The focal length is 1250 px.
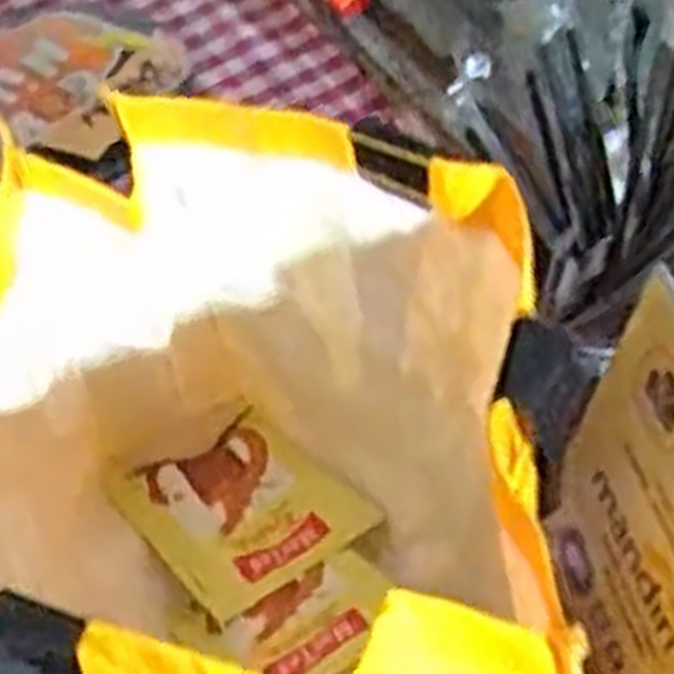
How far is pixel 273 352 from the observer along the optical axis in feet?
2.055

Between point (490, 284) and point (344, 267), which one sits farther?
point (344, 267)

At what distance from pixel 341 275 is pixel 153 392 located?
0.156 m

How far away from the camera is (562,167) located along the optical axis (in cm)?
58.4

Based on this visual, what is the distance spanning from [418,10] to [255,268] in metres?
0.417

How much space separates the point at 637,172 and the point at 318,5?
34.8 centimetres

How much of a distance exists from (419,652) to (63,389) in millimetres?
260

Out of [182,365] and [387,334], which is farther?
[182,365]

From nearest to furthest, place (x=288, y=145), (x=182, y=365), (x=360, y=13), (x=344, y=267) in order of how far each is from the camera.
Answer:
(x=288, y=145), (x=344, y=267), (x=182, y=365), (x=360, y=13)

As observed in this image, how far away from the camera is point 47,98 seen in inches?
31.26

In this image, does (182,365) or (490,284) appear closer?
(490,284)

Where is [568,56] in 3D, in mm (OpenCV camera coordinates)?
(103, -124, 570)

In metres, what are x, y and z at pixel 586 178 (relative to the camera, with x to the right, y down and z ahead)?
(0.116, -0.073, 0.594)

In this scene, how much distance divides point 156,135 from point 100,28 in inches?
16.61

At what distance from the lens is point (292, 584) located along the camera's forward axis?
558mm

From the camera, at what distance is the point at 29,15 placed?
85.8 cm

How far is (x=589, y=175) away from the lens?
1.950 feet

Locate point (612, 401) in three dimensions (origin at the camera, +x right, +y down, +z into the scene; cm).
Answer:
(10.9, 2.6, 50.0)

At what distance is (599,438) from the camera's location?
51.4cm

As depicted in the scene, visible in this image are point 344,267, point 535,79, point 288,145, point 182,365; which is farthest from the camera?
point 182,365

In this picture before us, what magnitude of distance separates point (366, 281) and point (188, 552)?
6.71 inches

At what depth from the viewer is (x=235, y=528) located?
58.6 centimetres

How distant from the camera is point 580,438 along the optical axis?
52.3cm
